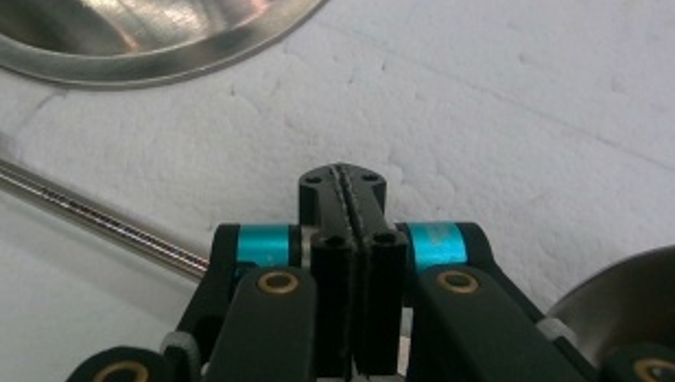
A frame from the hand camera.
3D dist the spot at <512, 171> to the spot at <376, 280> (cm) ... 6.1
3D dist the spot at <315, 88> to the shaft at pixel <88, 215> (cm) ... 6.5
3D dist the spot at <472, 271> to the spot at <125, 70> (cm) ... 10.1
